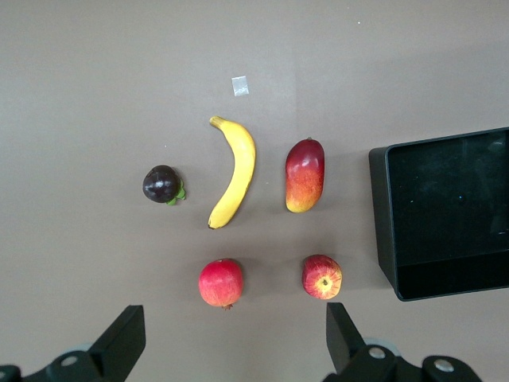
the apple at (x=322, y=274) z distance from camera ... 50 cm
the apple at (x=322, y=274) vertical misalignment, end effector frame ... 10 cm down
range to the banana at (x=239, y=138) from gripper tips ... 37 cm
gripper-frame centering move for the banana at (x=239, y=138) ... 2 cm left, 12 cm up
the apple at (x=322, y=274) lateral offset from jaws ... 12 cm right
